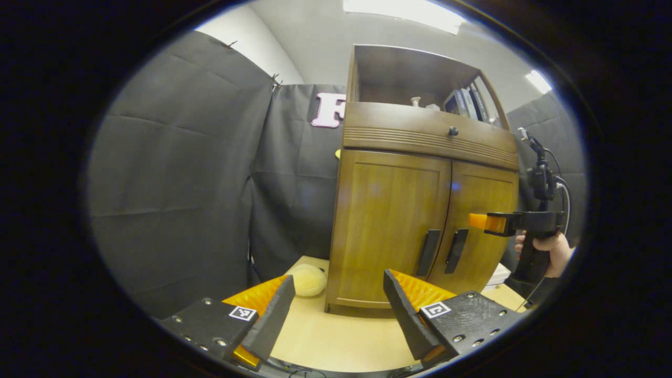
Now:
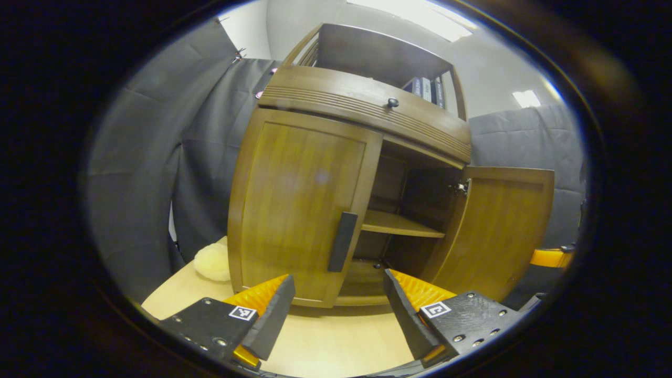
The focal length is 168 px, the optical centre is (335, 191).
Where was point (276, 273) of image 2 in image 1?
[379, 278]
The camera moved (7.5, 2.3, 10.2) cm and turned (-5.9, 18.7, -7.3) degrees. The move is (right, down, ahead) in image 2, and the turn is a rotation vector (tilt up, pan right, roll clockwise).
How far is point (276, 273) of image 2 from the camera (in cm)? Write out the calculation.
Same point in image 1: (379, 278)
Lens distortion: too large to triangulate
Depth ≈ 28.1 cm
